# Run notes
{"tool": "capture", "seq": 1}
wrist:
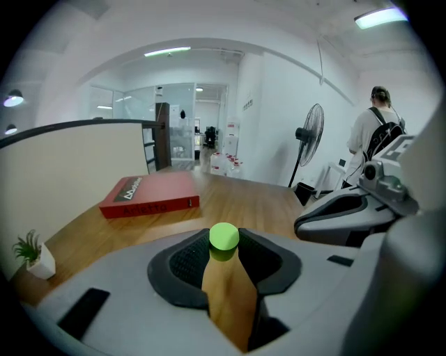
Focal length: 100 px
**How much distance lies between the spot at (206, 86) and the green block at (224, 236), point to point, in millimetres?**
around 3818 millimeters

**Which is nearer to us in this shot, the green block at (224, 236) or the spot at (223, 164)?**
the green block at (224, 236)

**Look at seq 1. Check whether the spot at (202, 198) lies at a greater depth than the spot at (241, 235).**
yes

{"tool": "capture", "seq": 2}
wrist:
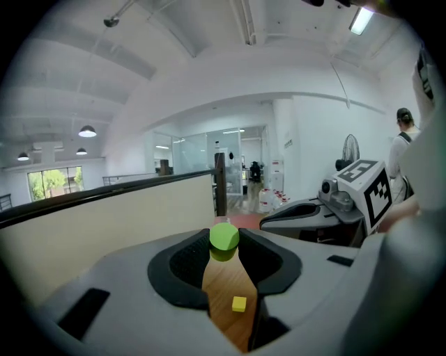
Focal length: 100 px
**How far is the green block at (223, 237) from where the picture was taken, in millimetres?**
around 104 millimeters

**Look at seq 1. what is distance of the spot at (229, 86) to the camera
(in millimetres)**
around 2464 millimeters

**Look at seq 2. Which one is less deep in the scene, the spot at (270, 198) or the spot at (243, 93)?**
the spot at (243, 93)

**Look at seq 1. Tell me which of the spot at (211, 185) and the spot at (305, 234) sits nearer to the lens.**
the spot at (305, 234)

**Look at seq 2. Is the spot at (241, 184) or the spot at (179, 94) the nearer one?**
the spot at (179, 94)

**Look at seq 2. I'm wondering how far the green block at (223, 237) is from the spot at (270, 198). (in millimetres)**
around 2247 millimeters

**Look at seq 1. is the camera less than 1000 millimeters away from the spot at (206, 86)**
no

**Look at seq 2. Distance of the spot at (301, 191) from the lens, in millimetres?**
around 1366 millimeters

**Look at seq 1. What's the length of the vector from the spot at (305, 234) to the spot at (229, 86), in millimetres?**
around 3559 millimeters

